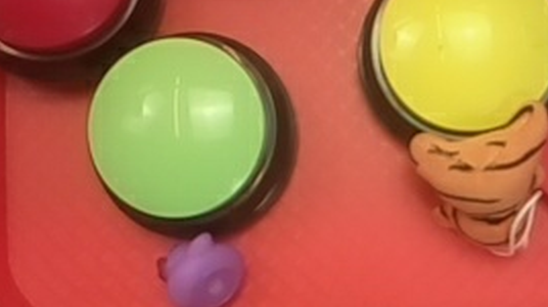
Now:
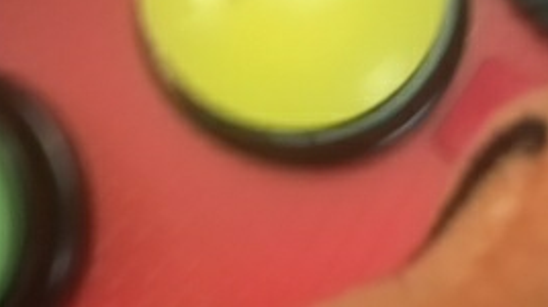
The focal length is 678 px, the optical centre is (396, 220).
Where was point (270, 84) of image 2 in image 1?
[441, 102]
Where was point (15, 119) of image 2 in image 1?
[271, 89]
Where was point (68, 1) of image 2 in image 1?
[309, 23]
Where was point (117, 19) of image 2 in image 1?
[338, 42]
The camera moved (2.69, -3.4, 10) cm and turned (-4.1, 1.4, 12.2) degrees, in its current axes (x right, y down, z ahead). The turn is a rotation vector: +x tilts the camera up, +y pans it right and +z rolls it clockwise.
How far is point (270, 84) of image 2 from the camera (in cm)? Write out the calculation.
Same point in image 1: (441, 102)
Lens distortion: small
With the camera's turn undone = (441, 102) rotated by (4.1, -1.4, -12.2) degrees = (394, 47)
Parallax in x = 394 - 270 = 124 px
Pixels from centre = 394 - 396 = -2 px
Depth = (focal length × move right - pixels from centre × move ahead) / parallax = (678 × 2.69 - (-2) × 10) / 124 = (1823.82 - (-20)) / 124 = 1843.82 / 124 = 14.9 cm
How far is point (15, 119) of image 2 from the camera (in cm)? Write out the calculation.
Same point in image 1: (271, 89)
Lens distortion: too large to triangulate
Estimated depth ≈ 16.5 cm
